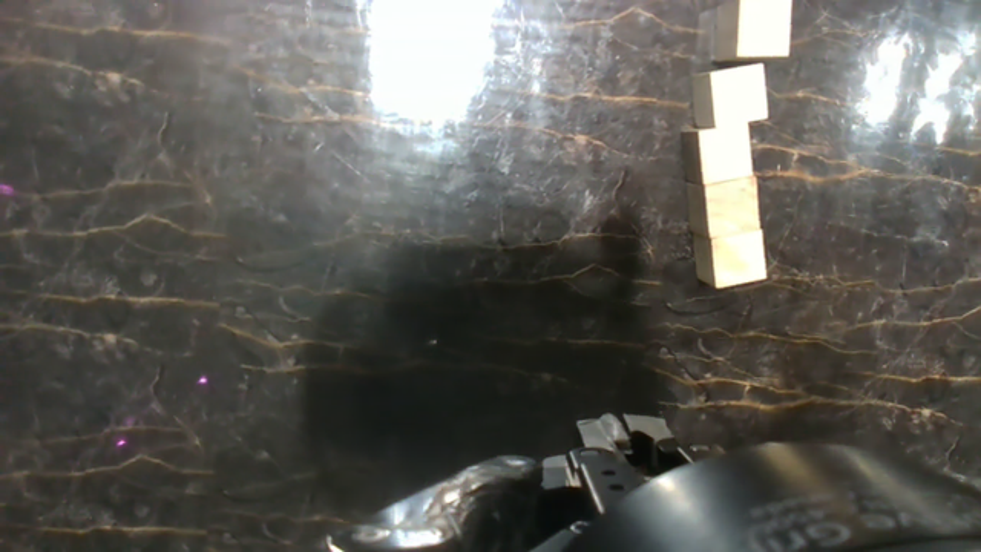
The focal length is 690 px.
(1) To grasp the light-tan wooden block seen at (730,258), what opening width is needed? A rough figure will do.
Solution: It's about 4 centimeters across.
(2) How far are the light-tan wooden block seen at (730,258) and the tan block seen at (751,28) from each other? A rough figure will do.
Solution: About 12 centimeters.
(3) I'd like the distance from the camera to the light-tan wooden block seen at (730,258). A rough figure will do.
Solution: 40 centimeters, roughly.
